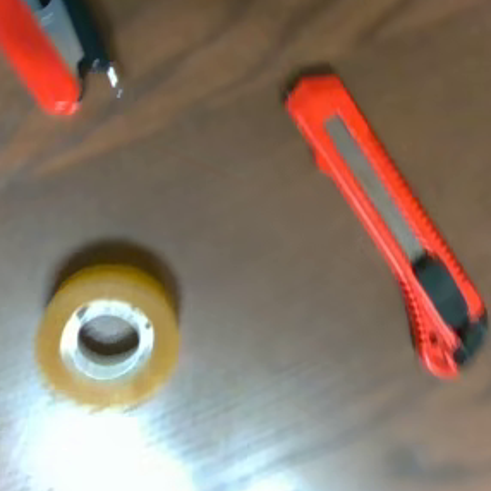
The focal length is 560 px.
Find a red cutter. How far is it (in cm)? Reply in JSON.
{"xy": [387, 224], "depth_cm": 23.8}
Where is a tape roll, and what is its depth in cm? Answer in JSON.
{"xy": [107, 332], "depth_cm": 23.5}
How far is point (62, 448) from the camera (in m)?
0.24
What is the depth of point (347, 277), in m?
0.25
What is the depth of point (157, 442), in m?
0.25
